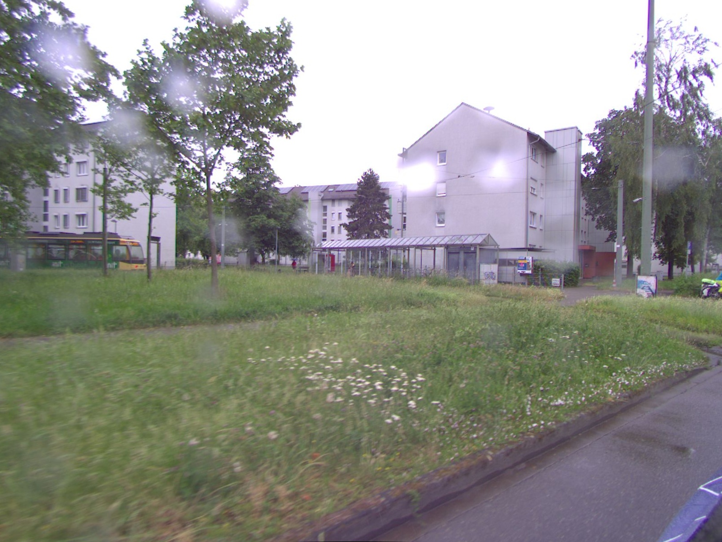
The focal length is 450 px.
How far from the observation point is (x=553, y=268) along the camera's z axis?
1105 inches

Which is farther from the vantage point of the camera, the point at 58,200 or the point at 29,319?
the point at 58,200

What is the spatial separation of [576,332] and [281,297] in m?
8.77

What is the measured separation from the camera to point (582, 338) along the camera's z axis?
20.7ft

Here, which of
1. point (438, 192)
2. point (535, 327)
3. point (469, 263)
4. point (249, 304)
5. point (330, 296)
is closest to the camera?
point (535, 327)

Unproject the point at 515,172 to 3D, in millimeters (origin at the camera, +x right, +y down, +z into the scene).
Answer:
(12275, -7556, 35840)

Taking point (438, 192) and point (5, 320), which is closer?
point (5, 320)

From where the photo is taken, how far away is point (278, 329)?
6.72 m

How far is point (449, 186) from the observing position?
39.2m

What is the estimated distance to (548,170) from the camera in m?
40.0

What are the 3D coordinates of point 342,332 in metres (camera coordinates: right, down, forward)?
(-0.27, 0.86, 6.52)

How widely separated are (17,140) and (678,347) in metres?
15.2

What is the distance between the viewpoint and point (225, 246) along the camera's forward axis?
43.5 meters

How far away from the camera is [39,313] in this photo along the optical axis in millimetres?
8696

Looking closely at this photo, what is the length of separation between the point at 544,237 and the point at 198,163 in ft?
108

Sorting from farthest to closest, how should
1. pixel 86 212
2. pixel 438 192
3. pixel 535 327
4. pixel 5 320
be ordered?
pixel 86 212, pixel 438 192, pixel 5 320, pixel 535 327

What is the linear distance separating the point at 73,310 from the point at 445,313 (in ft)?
25.3

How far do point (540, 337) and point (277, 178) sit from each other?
43.4 m

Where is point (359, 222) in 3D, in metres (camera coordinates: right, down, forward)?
(-0.16, -7.57, 73.38)

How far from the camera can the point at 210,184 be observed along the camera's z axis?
14394 millimetres

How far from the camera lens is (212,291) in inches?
559

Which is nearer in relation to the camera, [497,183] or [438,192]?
[497,183]

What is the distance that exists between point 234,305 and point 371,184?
6449cm
